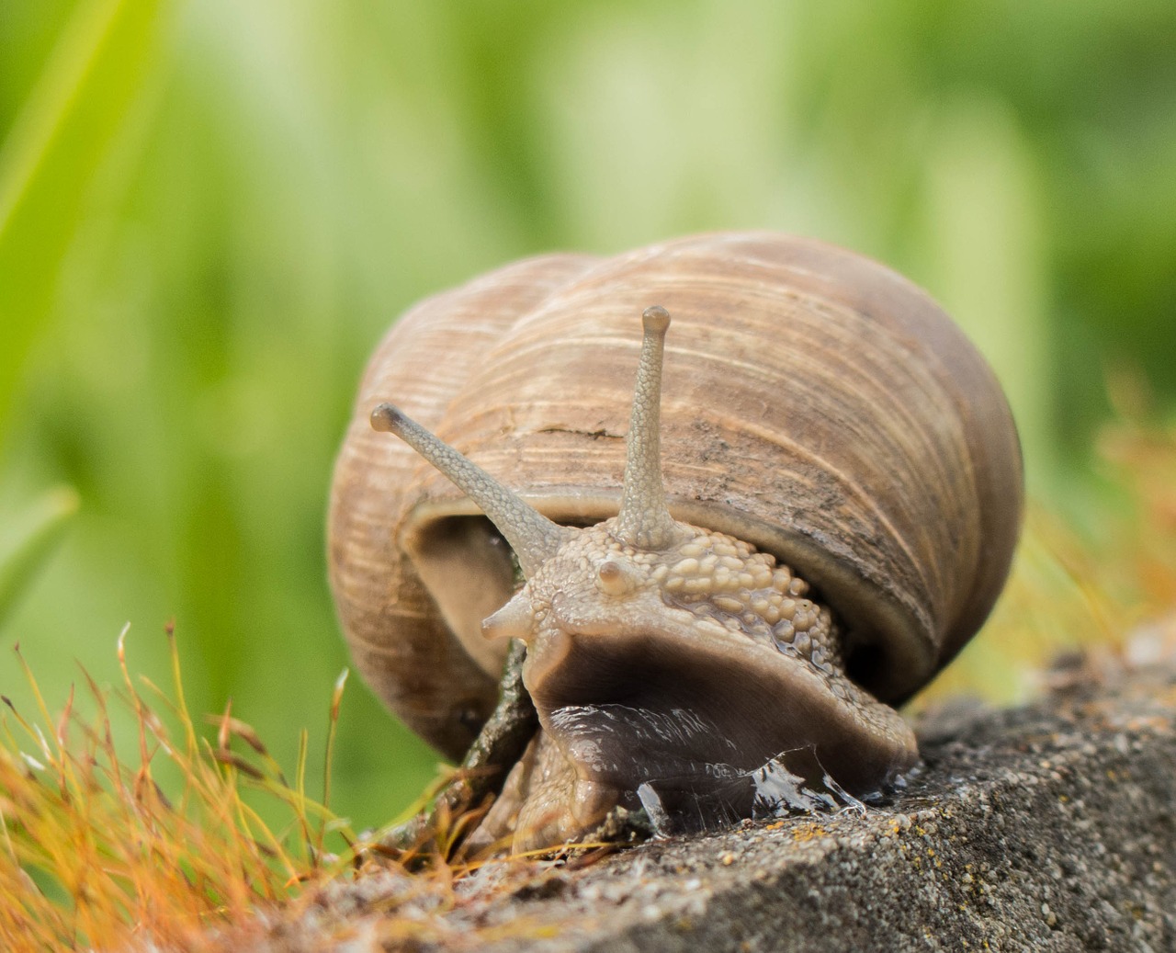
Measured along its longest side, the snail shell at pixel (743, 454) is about 4 cm.
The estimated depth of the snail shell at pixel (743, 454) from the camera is 10 cm.
